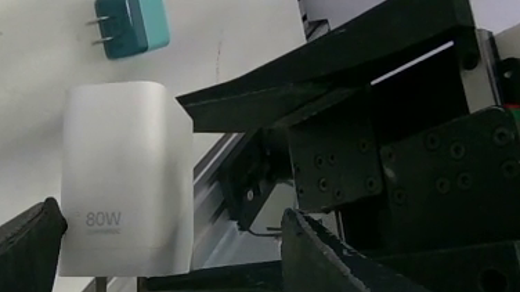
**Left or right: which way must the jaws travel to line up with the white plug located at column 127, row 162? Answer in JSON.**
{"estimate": "left"}

